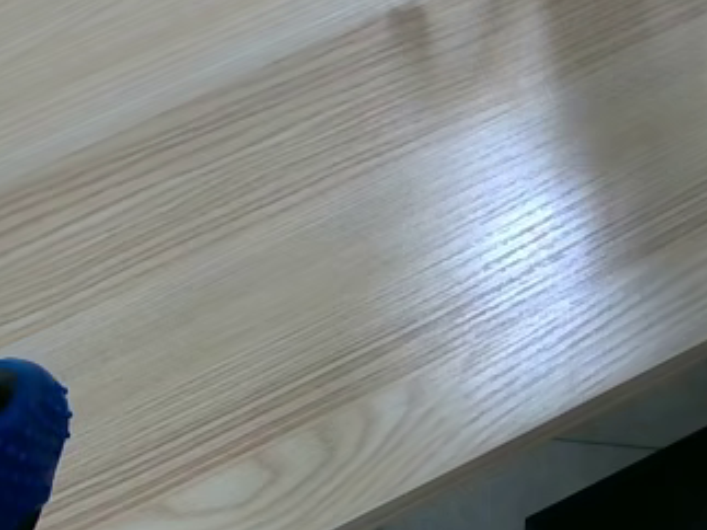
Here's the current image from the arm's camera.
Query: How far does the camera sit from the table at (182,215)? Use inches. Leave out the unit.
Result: 13.4
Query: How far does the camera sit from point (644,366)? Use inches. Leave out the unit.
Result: 10.8
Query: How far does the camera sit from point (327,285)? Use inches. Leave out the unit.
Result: 12.2
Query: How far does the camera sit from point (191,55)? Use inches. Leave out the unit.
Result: 15.4
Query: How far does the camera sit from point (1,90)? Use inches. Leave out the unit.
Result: 15.7
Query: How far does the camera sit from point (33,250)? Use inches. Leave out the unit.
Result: 13.4
